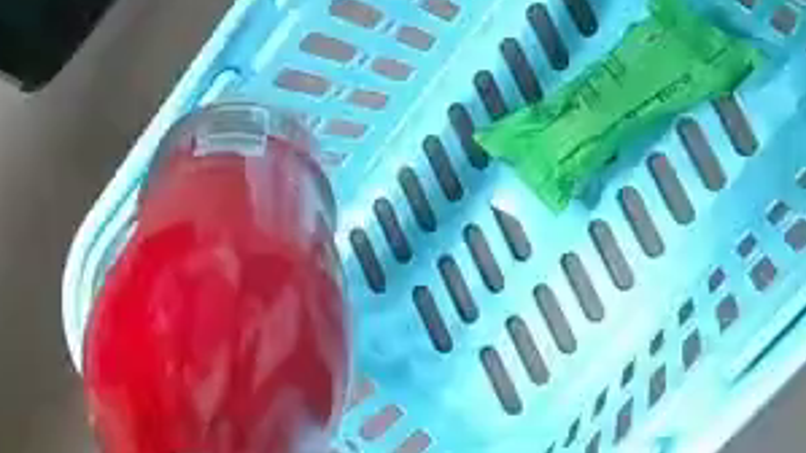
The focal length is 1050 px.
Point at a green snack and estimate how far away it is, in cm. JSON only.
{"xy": [672, 60], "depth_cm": 47.1}
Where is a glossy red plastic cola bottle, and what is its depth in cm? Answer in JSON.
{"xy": [217, 324], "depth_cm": 16.8}
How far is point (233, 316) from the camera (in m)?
0.170
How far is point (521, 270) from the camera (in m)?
0.537
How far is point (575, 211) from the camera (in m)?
0.526
